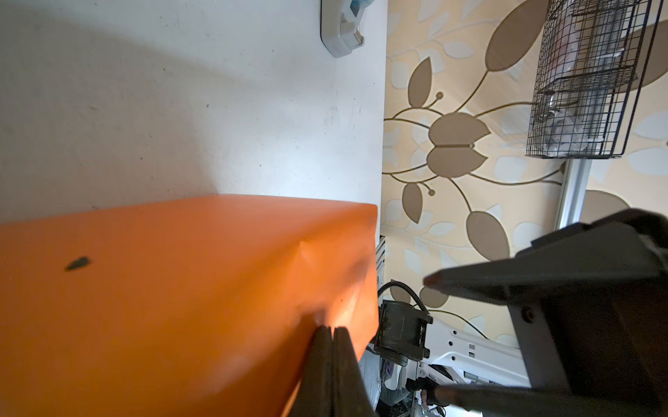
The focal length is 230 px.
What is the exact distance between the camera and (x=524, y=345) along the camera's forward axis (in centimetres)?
13.0

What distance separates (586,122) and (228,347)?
1.789 ft

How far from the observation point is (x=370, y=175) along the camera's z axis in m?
0.53

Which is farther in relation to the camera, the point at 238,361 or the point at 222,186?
the point at 222,186

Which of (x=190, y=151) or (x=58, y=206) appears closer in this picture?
(x=58, y=206)

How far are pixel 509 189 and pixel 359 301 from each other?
1.952ft

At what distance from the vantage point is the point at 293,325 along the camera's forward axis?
3.15 inches

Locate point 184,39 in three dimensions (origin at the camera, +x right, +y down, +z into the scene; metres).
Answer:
(-0.099, -0.106, 0.155)

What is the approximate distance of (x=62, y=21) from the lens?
0.11 m

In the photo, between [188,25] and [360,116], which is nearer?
[188,25]

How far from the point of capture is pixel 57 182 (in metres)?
0.11

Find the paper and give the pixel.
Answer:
(181,288)

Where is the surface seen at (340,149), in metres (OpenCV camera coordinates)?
(0.012, -0.090, 0.383)

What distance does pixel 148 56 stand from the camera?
0.14 meters

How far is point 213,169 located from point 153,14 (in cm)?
9.2

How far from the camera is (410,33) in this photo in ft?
1.91

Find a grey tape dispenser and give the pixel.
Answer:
(341,29)

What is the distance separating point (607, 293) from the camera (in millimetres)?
101

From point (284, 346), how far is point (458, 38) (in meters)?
0.69
